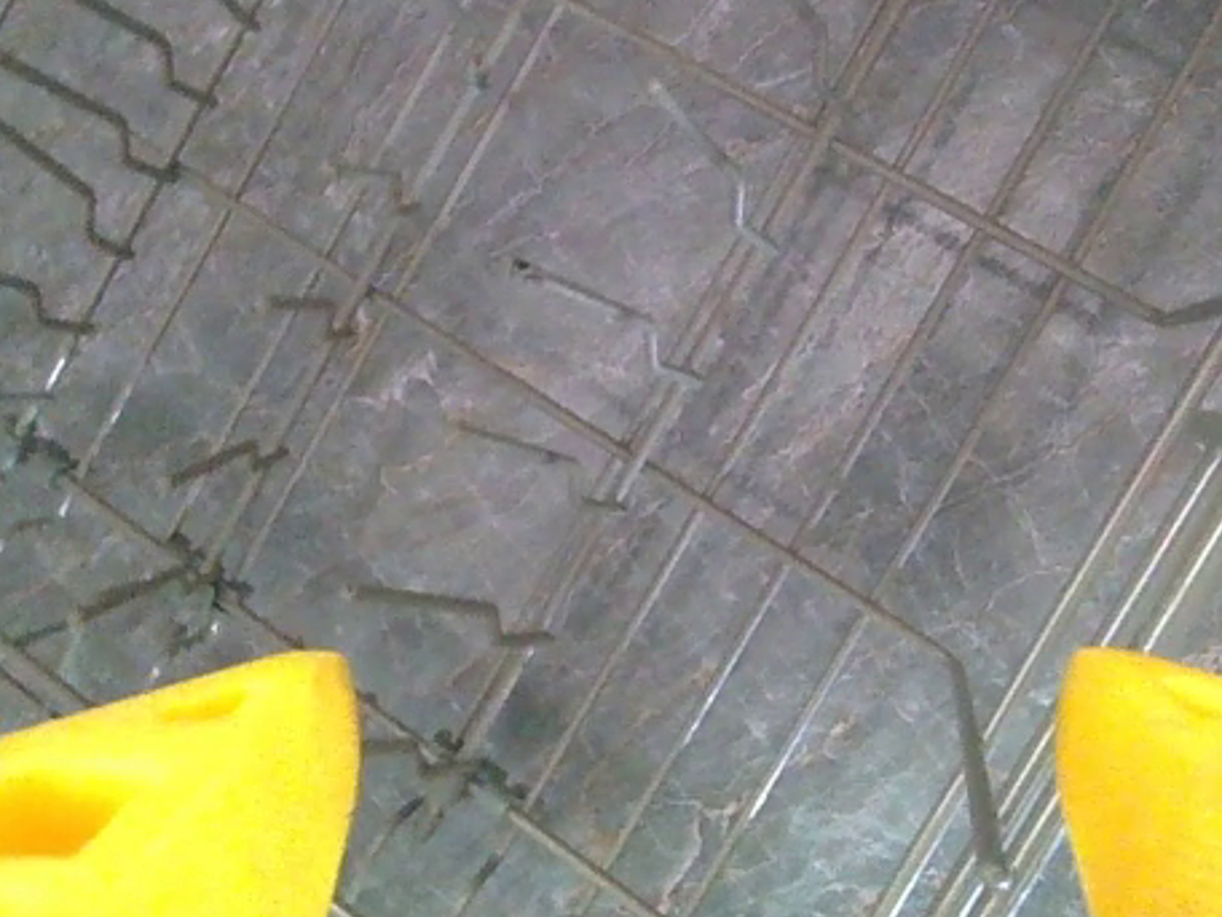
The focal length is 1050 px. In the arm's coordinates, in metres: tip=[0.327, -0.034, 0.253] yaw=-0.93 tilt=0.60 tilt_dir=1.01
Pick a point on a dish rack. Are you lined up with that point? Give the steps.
Dish rack: pixel (676, 218)
Where the gripper would land if lowered straight down: (888, 497)
Gap right in the image ≈ -0.067 m
Gap up in the image ≈ 0.090 m
Image right, in the arm's axes = (cos(yaw), sin(yaw)) = (cos(-0.93), sin(-0.93)) = (0.598, -0.802)
Image up, in the arm's axes = (-sin(yaw), cos(yaw)) = (0.802, 0.598)
Move = gap right · image right + gap up · image up = -0.067 · (0.598, -0.802) + 0.090 · (0.802, 0.598) = (0.032, 0.108) m
Goal = tip + move = (0.327, -0.034) + (0.032, 0.108) = (0.359, 0.074) m
Length of the move = √(0.032² + 0.108²) = 0.113 m
Lined up (within 0.02 m)? 0.113 ≥ 0.02, so no
